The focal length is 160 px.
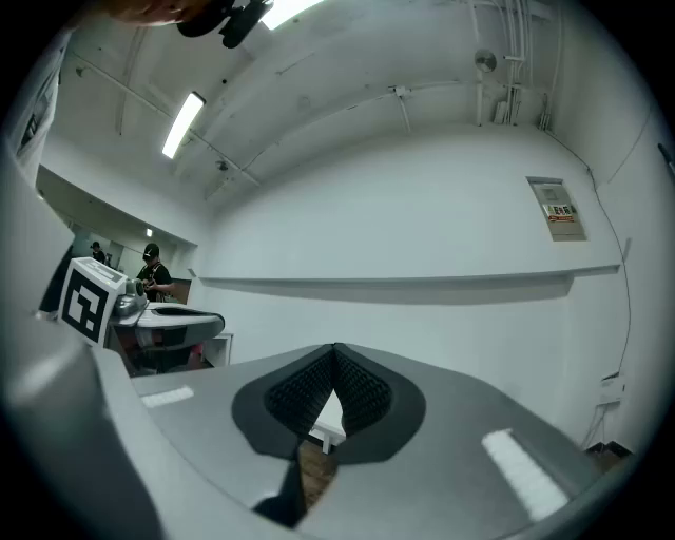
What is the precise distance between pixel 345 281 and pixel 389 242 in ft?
1.435

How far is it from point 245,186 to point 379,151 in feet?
7.282

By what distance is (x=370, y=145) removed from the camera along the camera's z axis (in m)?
1.433

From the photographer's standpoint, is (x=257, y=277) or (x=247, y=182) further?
(x=247, y=182)

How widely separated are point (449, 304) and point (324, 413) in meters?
1.110

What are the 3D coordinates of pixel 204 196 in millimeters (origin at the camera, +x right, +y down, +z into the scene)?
(-2820, -1504, 2599)

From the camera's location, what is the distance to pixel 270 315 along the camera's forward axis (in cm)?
152.4

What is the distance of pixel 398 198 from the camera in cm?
109.7

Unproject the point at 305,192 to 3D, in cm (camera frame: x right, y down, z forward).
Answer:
(-35.9, -82.8, 162.7)

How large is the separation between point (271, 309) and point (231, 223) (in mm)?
1838

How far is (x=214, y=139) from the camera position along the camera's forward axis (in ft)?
5.080

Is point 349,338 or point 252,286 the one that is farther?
point 252,286

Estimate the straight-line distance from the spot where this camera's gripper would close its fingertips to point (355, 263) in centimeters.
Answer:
100.2

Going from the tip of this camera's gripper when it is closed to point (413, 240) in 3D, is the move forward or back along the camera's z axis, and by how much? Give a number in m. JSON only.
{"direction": "forward", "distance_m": 0.848}

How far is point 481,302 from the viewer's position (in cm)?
79.6

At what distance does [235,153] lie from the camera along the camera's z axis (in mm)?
1828

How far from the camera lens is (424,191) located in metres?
1.017

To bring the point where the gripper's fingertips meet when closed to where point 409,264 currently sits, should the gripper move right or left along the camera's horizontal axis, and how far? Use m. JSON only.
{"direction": "right", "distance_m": 0.445}

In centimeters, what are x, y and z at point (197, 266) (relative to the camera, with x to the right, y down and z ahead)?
(-278.0, -3.5, 255.5)

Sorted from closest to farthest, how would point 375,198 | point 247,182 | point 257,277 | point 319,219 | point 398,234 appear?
point 398,234 < point 375,198 < point 319,219 < point 257,277 < point 247,182

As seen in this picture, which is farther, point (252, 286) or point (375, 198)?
point (252, 286)

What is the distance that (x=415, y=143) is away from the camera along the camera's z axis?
1186 mm

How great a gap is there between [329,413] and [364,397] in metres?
1.196

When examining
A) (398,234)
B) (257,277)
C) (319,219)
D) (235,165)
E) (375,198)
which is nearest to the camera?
(398,234)

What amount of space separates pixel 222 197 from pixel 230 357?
282.9 cm

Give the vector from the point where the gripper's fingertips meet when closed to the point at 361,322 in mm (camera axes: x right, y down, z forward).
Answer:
(175, 341, 1011)

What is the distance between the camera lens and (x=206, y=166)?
2.012m
